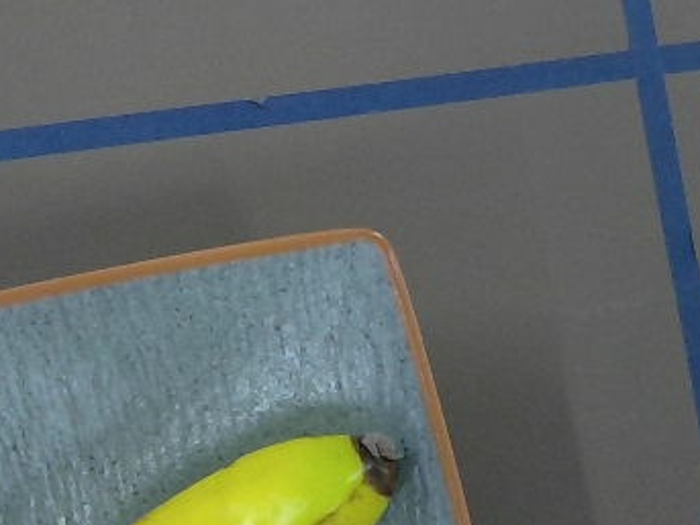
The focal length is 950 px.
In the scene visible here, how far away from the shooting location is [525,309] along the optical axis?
1.045ft

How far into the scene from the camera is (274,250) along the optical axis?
0.827ft

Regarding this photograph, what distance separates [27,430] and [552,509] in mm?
167

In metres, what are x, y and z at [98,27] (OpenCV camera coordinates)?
(-0.084, -0.079, 0.319)

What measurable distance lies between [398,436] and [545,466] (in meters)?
0.081

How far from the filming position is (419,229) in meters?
0.319

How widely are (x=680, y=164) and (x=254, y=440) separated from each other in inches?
6.87

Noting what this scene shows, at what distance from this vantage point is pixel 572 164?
32.2cm

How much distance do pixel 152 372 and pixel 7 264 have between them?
83mm

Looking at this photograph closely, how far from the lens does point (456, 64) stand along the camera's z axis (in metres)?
0.323

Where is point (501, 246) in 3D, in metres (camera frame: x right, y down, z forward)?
(0.051, -0.006, 0.320)

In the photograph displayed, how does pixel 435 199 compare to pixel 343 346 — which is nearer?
pixel 343 346

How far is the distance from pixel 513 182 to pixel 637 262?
0.051m

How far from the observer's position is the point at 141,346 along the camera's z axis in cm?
25.7

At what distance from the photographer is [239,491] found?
0.781 feet

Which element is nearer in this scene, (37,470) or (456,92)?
(37,470)

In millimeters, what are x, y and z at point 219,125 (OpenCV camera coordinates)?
(-44, -46, 319)

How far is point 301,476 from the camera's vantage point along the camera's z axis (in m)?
0.238

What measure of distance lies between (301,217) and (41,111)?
0.092m

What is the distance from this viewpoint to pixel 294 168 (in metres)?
0.319
